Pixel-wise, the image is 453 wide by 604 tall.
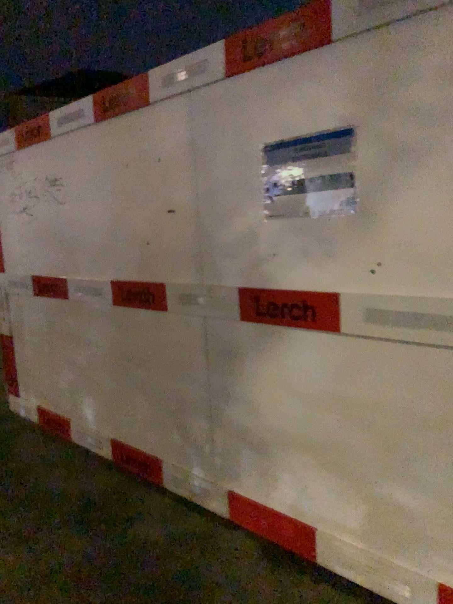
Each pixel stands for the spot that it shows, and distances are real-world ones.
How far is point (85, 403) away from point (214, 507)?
1273 mm

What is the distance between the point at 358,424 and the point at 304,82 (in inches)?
49.8

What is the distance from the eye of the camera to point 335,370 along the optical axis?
1910 millimetres

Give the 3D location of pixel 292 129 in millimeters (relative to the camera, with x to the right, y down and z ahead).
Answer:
(250, -617, 1887)

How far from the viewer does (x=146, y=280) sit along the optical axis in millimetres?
2674

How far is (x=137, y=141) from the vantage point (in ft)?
8.42

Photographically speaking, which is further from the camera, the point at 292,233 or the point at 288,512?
the point at 288,512

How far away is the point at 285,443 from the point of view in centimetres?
213

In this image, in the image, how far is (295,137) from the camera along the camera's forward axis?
6.18 feet

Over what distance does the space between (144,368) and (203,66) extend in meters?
1.57

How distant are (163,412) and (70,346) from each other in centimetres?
100

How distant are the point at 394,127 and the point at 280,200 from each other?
0.51 metres

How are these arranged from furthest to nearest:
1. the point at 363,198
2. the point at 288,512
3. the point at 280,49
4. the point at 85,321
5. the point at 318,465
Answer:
1. the point at 85,321
2. the point at 288,512
3. the point at 318,465
4. the point at 280,49
5. the point at 363,198

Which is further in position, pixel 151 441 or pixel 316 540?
pixel 151 441

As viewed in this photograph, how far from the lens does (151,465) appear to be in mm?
2834

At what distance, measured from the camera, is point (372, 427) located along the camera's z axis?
6.02ft

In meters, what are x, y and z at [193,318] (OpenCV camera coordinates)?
(-0.15, 0.11, 2.45)

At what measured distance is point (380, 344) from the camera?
5.77 ft

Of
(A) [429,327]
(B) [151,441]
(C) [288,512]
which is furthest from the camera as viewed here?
(B) [151,441]

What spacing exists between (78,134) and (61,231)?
0.64m

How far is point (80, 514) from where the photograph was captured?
8.31 feet

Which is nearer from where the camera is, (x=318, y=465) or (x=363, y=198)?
(x=363, y=198)

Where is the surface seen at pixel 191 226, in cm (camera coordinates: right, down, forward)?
(-16, -32, 237)
